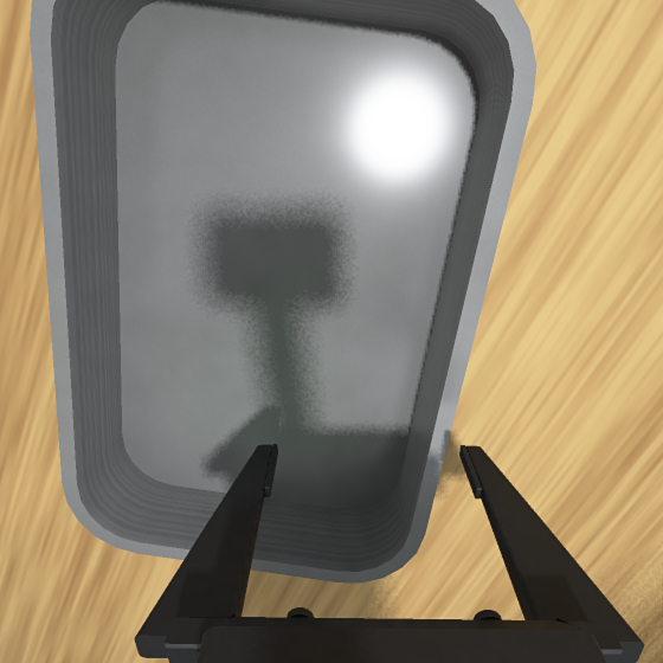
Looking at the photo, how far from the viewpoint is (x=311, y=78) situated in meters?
0.17

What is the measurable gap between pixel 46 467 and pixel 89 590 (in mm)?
84

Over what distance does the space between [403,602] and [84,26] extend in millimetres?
298

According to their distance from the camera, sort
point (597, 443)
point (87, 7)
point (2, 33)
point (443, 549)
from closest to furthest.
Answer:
point (87, 7)
point (2, 33)
point (597, 443)
point (443, 549)

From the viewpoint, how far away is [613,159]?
6.95 inches

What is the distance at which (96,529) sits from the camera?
0.20 metres

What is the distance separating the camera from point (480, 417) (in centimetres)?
21.5

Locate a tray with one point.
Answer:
[270, 258]

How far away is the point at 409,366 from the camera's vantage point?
205 mm

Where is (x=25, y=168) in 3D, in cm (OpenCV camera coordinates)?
(-12.8, -6.8, 18.9)

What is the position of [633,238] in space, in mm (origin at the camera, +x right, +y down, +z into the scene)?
(124, -38, 186)

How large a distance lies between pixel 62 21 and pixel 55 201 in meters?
0.05

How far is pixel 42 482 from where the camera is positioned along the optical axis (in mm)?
239

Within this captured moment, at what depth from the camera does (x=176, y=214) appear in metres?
0.19

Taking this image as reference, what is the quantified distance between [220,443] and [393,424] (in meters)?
0.09

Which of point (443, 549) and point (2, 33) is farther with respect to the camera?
point (443, 549)

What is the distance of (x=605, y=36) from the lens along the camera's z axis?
0.16 metres

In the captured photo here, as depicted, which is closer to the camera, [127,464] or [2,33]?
[2,33]
